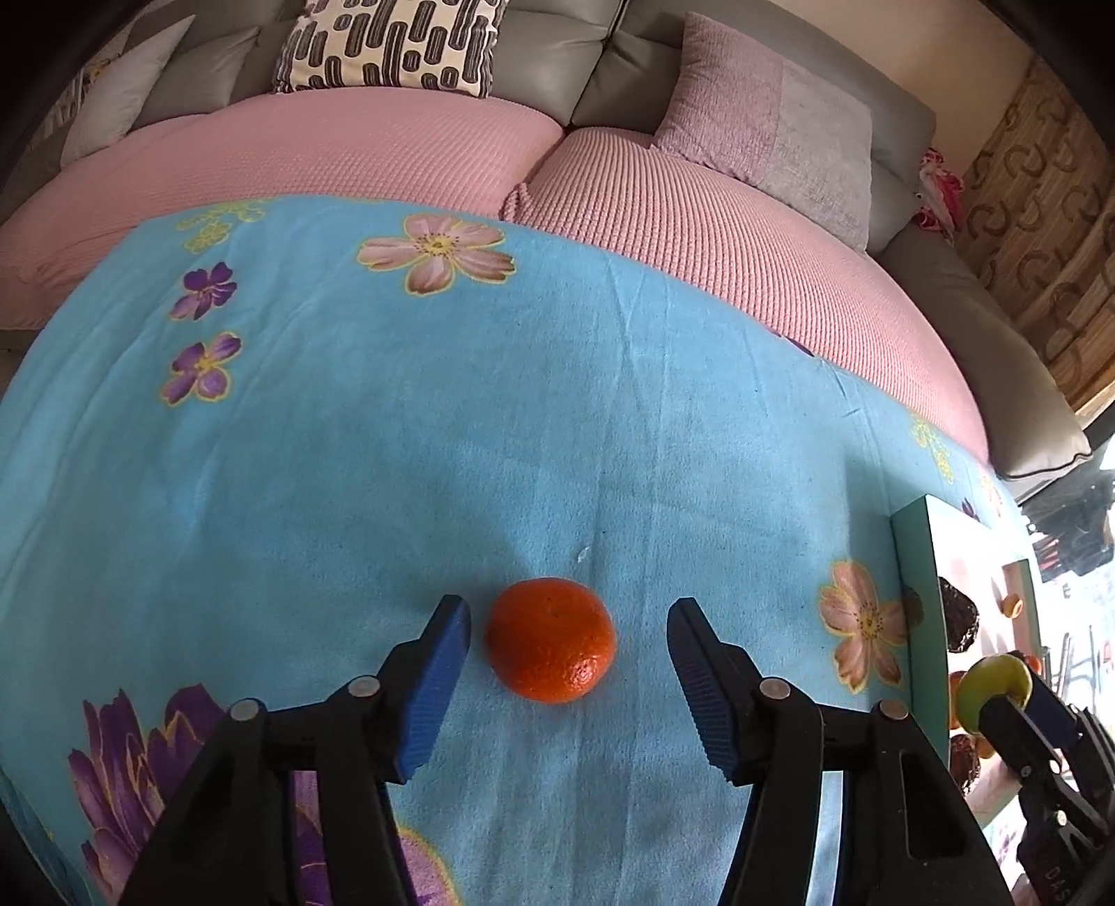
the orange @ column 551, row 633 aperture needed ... 3.9 cm
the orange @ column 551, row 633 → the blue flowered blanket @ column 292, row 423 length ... 12.4 cm
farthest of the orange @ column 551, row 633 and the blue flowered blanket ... The blue flowered blanket
